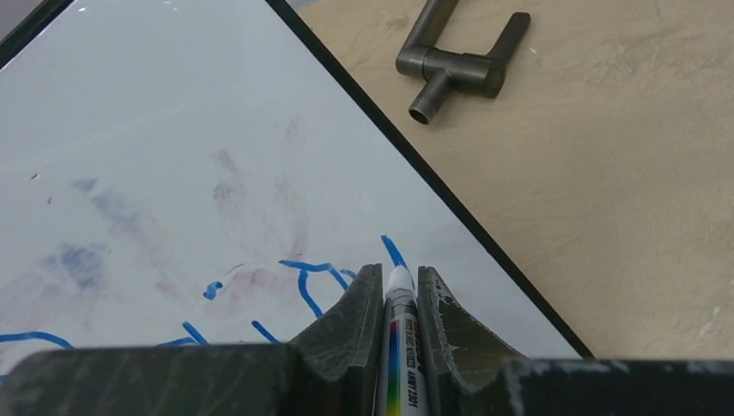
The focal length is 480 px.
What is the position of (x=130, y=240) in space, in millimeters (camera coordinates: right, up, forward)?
(-93, -13, 199)

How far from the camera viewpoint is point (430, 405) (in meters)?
0.084

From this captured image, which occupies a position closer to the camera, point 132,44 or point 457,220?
point 132,44

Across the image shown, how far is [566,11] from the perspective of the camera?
34.4 cm

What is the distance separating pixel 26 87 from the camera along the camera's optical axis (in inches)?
7.06

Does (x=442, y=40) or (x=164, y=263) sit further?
(x=442, y=40)

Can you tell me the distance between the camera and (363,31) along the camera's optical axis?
17.61 inches

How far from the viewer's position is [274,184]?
0.197m

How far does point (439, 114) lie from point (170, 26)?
0.761 feet

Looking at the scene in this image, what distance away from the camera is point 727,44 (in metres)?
0.277

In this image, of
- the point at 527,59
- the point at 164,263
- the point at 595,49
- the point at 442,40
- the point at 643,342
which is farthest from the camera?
the point at 442,40

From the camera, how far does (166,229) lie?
0.652 feet

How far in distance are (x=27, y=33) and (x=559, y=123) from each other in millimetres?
288

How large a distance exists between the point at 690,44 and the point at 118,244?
0.341 meters

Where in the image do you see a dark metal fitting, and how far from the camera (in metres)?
(462,61), 0.345 metres

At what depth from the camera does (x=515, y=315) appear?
0.225 metres

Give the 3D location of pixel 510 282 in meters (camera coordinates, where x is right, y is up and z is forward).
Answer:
(0.067, -0.034, 0.220)

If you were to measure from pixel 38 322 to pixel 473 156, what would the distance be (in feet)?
0.867
